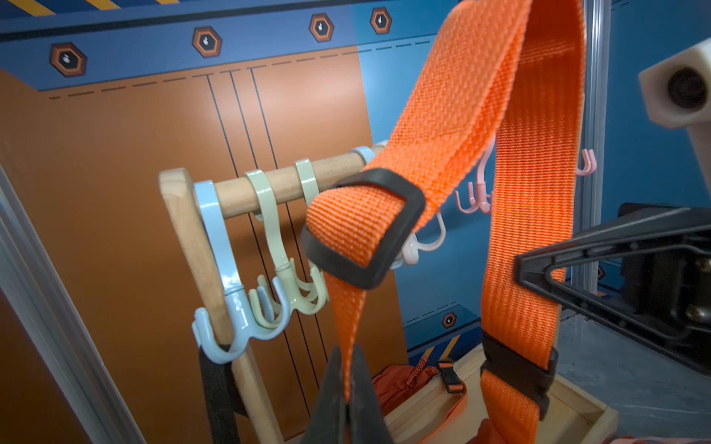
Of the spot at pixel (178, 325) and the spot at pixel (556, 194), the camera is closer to the spot at pixel (556, 194).
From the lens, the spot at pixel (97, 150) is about 15.7 inches away.
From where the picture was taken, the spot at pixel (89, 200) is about 16.1 inches away.
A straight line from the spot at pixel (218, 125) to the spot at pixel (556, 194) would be 18.8 inches long.
